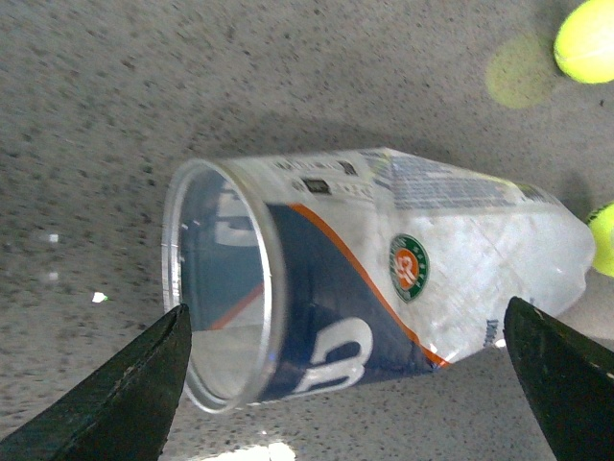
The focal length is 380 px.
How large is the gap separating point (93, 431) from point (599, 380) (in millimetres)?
89

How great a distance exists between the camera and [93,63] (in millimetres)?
137

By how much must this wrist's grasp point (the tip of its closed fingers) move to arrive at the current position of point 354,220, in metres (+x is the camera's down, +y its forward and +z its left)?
(-0.026, 0.024, -0.007)

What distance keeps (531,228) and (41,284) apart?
0.701 ft

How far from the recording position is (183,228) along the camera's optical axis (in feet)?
0.474

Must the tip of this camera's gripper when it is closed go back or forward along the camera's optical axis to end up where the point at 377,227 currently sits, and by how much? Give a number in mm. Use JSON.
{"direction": "forward", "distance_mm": 31}

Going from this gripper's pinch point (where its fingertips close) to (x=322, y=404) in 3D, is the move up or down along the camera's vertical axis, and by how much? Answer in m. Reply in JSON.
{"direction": "down", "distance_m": 0.060}

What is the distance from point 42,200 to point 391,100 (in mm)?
182

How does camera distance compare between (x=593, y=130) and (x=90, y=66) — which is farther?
(x=593, y=130)

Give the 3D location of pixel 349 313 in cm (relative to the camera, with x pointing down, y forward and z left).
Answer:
(2.3, 11.5, -1.3)

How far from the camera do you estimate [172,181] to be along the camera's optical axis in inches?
5.81

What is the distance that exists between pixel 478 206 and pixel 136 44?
0.159 metres

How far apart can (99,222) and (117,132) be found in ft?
0.111

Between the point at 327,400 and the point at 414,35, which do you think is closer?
the point at 327,400

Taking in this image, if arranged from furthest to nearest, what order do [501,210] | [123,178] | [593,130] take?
1. [593,130]
2. [501,210]
3. [123,178]

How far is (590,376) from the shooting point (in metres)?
0.072

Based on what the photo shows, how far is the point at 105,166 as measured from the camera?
0.137m

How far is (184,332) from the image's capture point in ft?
0.311

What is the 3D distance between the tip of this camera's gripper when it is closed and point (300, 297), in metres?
0.012

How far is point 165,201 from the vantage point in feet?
0.484

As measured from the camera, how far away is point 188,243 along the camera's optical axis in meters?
0.146

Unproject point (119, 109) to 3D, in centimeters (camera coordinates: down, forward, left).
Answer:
(-4.7, 14.0, 6.9)

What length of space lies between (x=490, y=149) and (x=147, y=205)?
0.239 m

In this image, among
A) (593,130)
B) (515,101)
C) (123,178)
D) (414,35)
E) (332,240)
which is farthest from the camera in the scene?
(593,130)

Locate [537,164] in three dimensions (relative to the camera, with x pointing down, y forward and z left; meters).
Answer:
(-0.059, 0.312, -0.190)

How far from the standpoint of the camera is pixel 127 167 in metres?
0.141

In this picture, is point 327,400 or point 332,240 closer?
point 332,240
